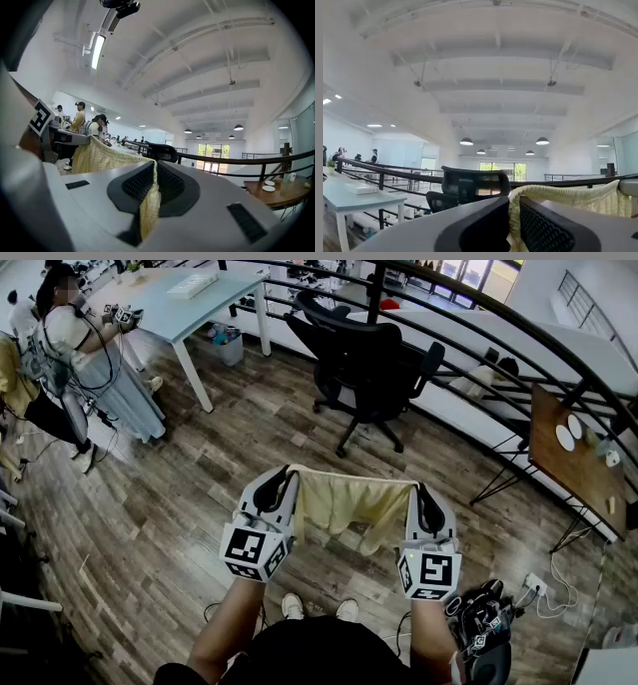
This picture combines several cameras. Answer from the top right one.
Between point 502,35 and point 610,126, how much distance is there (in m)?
3.514

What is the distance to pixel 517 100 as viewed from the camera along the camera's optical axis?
15.885ft

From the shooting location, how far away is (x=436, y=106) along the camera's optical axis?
570.9 centimetres

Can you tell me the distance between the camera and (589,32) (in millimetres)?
1693

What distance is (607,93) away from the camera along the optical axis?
2.372 meters

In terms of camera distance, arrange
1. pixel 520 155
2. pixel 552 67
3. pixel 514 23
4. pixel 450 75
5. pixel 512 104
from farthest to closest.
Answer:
pixel 520 155, pixel 512 104, pixel 450 75, pixel 552 67, pixel 514 23

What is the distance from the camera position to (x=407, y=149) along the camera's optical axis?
635.8 centimetres

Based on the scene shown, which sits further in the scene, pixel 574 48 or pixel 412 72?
pixel 412 72

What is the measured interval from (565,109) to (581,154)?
2.110m

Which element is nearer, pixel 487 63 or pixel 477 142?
pixel 487 63

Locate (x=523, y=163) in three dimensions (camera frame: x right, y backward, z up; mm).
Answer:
(2411, -6874, -2197)

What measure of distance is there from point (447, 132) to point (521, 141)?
160.38 inches

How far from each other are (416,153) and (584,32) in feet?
24.961

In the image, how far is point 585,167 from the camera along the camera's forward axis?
361.0 cm

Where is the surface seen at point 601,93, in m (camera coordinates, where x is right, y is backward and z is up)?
(3.416, -2.657, 1.015)

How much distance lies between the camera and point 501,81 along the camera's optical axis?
3972mm

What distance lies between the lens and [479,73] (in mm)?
3844

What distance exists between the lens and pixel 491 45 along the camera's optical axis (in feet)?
8.988

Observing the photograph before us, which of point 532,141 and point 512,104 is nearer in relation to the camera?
point 512,104

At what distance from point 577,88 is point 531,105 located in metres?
2.029

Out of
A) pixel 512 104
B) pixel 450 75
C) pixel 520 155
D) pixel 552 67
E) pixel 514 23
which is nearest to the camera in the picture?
pixel 514 23

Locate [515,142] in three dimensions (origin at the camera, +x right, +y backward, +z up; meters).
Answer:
(1.980, -7.042, -0.947)

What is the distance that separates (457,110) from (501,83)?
2535 mm
